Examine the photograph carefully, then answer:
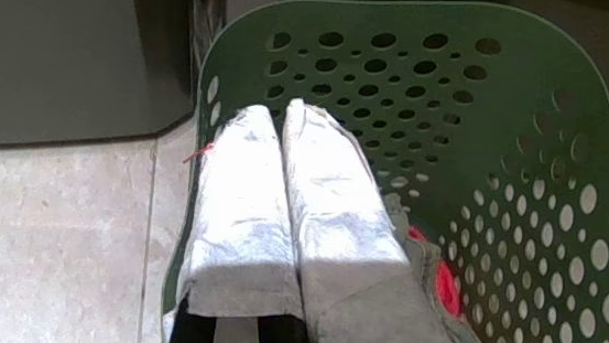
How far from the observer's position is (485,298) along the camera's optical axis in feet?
2.077

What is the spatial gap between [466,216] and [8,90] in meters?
0.446

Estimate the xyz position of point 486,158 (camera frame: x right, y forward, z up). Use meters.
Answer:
(0.151, 0.621, 0.012)

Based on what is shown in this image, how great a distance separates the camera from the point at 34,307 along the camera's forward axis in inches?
26.78

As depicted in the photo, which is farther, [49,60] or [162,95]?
[162,95]

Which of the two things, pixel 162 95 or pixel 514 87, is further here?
pixel 162 95

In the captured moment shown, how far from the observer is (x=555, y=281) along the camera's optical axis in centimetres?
52.8

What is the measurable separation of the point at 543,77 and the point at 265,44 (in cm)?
20.3

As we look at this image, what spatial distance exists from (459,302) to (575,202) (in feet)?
0.622

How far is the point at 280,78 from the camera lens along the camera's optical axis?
1.834 ft

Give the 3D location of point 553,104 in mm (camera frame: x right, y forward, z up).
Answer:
(177, 534, 49)

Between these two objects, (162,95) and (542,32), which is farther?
(162,95)

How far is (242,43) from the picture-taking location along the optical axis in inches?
19.79

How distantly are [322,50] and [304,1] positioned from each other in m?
0.053

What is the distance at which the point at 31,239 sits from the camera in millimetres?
712

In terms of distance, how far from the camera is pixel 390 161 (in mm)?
671

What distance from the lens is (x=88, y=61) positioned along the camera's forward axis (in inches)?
24.76

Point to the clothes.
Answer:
[449, 287]
